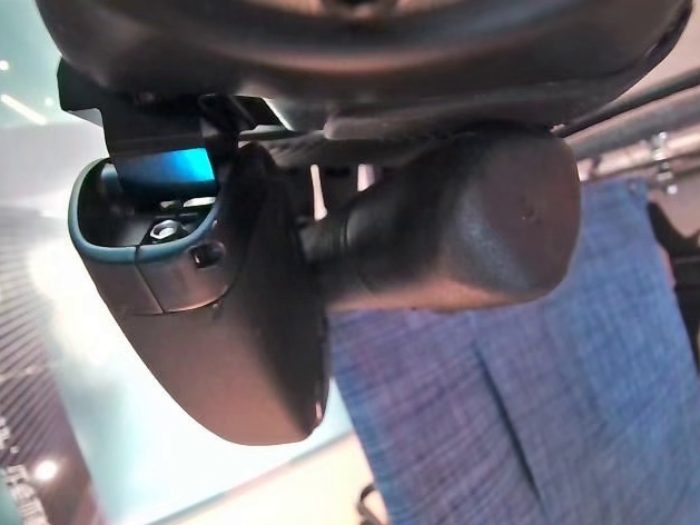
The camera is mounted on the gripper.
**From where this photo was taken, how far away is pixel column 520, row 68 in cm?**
About 5.3 cm.

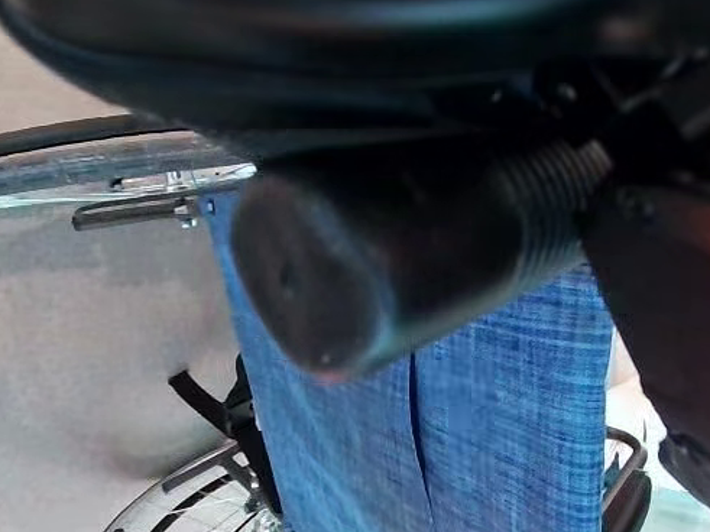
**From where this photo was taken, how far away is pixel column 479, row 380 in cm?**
About 21.0 cm.

